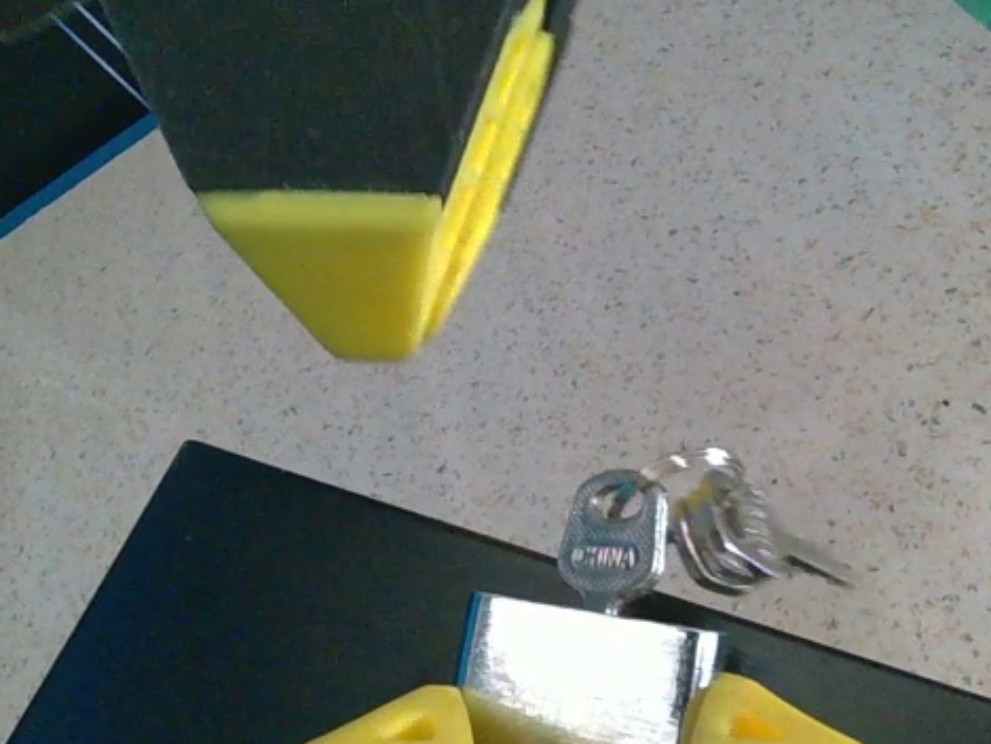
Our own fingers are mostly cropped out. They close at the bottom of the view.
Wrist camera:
In camera coordinates, the thin silvery metal key at x=613, y=548 has a depth of 10 centimetres.
